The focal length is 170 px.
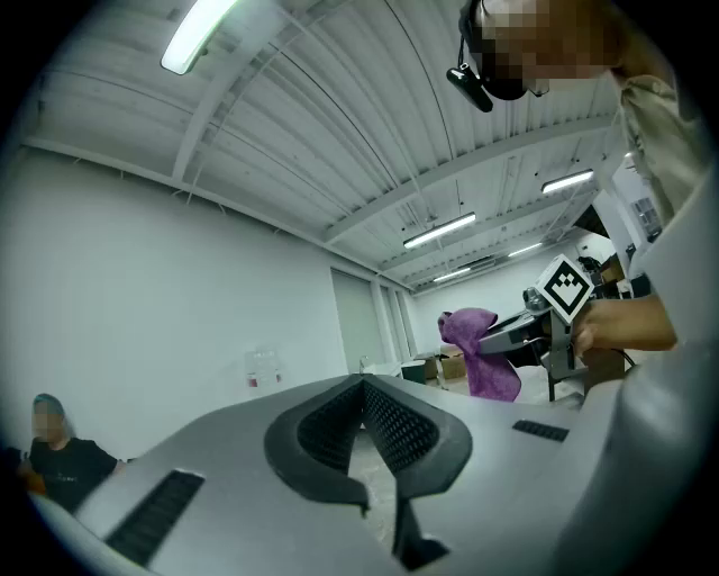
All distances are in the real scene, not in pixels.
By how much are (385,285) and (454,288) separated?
8.527ft

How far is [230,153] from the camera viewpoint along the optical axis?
3.436 ft

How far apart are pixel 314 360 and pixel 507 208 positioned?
4.35 meters

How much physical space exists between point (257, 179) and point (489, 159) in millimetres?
2503

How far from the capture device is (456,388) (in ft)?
9.04

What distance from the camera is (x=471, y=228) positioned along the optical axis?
318.9 centimetres

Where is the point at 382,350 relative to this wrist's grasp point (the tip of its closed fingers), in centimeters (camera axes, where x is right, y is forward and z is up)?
(50.4, 356.2, -135.7)

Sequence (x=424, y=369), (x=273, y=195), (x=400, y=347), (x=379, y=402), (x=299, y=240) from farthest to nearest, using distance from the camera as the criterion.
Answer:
(x=400, y=347)
(x=424, y=369)
(x=299, y=240)
(x=273, y=195)
(x=379, y=402)

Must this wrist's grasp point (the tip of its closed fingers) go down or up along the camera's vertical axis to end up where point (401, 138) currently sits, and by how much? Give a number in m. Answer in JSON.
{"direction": "up", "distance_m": 1.491}

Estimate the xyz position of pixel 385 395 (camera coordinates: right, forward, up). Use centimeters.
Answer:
(1.4, 8.0, -5.6)

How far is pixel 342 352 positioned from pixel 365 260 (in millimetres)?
1958

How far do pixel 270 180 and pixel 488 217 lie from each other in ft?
12.69

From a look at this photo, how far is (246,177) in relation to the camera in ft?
4.35

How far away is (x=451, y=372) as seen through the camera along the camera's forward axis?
3357mm

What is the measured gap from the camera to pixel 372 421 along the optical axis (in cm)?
8.8

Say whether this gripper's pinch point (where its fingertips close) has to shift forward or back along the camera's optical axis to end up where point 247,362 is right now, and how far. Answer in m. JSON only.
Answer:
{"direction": "forward", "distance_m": 0.973}

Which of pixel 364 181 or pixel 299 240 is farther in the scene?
pixel 299 240

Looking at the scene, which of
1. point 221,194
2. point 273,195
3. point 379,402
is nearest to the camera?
point 379,402

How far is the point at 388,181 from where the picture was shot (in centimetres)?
183.5

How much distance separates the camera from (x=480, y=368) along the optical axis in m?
0.23

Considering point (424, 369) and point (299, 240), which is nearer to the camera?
point (299, 240)

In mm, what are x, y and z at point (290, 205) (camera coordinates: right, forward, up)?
(-840, 1856, 1002)

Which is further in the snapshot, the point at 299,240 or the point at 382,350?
the point at 382,350

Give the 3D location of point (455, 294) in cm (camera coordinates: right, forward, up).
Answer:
(321.2, 525.5, -21.2)

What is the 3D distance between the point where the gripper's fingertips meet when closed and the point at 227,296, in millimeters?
1644

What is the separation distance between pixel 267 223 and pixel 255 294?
0.96 m

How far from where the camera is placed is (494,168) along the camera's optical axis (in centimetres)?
167.9
